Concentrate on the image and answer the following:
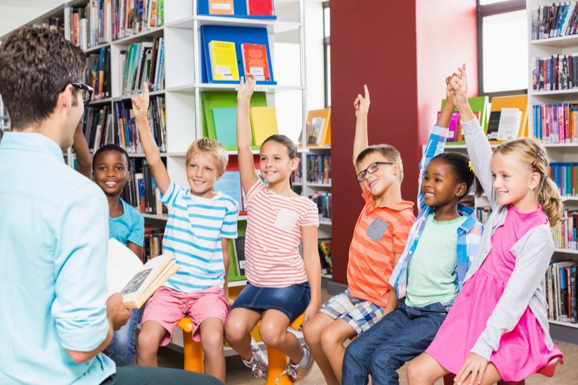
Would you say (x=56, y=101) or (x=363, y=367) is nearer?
(x=56, y=101)

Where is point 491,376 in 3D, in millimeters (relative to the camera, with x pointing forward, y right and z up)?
(1935, 605, -547)

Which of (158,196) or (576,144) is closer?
(158,196)

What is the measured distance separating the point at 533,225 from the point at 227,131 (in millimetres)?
1762

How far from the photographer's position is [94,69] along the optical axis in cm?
432

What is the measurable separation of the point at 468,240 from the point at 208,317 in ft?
3.59

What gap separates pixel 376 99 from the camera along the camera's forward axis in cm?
502

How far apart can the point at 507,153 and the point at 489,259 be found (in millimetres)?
346

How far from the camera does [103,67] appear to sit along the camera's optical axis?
4.24 m

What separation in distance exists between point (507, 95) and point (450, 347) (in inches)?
139

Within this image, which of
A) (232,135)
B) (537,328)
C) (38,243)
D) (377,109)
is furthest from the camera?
(377,109)

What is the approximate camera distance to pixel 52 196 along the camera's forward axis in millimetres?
1243

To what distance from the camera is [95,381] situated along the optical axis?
136cm

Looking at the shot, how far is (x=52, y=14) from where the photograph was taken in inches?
200

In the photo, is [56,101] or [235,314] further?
[235,314]

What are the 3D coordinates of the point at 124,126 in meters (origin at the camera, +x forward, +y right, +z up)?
(3.98, -1.01, 0.40)

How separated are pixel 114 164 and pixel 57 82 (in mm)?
1673

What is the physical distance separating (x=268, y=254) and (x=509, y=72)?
3.33m

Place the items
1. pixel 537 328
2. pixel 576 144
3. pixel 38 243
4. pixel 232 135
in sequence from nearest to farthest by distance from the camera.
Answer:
pixel 38 243 → pixel 537 328 → pixel 232 135 → pixel 576 144

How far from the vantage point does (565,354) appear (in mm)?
3732

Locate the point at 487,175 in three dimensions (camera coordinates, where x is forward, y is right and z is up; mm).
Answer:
(2219, 680, 57)

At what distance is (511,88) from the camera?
17.1 feet

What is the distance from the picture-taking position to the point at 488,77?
532 cm
